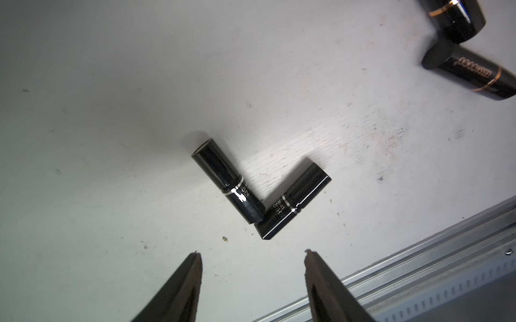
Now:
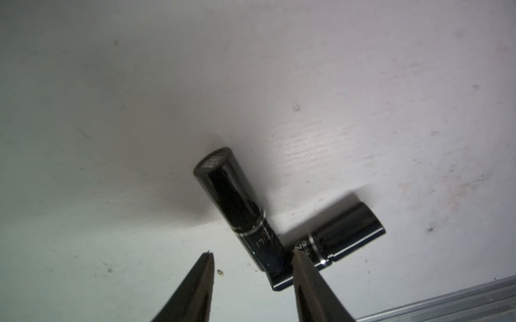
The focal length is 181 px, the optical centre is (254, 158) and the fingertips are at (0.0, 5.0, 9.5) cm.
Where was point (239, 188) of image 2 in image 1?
[222, 161]
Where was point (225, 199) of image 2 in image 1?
[213, 170]
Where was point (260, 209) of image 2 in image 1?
[238, 175]
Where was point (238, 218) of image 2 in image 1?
[223, 181]
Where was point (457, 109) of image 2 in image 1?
[358, 85]
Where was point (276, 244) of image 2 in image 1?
[259, 205]
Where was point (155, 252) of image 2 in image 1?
[175, 226]
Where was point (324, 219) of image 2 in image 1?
[291, 181]
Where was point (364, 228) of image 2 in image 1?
[316, 179]
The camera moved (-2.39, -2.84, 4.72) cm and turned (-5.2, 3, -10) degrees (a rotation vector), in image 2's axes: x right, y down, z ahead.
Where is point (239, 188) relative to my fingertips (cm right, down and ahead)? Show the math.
Match in image 1: (222, 161)
Lens distortion: small
Corrected for the turn = (222, 161) rotated by (5.2, -3, 10) degrees = (213, 138)
Shift in y = 138 - 188 = -50 px
Pixels from centre = 138 - 158 = -20 px
Depth = (focal length * move down - pixels from centre * move ahead) / shift = (181 * (-2.84) - (-20) * 4.72) / (-50) = (-514.04 - (-94.4)) / (-50) = -419.64 / (-50) = 8.4 cm
Right of the camera = (x - centre x) * depth / focal length = (239 - 254) * 8.4 / 181 = -0.7 cm
Down from the camera = (y - centre y) * depth / focal length = (188 - 158) * 8.4 / 181 = 1.4 cm
Offset = (right, down, depth) - fingertips = (-0.7, 1.4, 8.4) - (0.0, 5.0, 9.5) = (-0.7, -3.6, -1.1) cm
Would the fingertips close on that exact spot? no
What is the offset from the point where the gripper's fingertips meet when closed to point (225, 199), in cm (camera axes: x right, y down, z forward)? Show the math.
Match in image 1: (213, 170)
Lens distortion: small
Corrected for the turn = (213, 170) rotated by (5.2, -3, 10) degrees = (203, 145)
Shift in y = 145 - 199 = -54 px
Pixels from centre = 145 - 158 = -13 px
Depth = (focal length * move down - pixels from centre * move ahead) / shift = (181 * (-2.84) - (-13) * 4.72) / (-54) = (-514.04 - (-61.36)) / (-54) = -452.68 / (-54) = 8.4 cm
Right of the camera = (x - centre x) * depth / focal length = (225 - 254) * 8.4 / 181 = -1.3 cm
Down from the camera = (y - centre y) * depth / focal length = (199 - 158) * 8.4 / 181 = 1.9 cm
Offset = (right, down, depth) - fingertips = (-1.3, 1.9, 8.4) - (0.0, 5.0, 9.5) = (-1.3, -3.1, -1.1) cm
Would the fingertips close on that exact spot? no
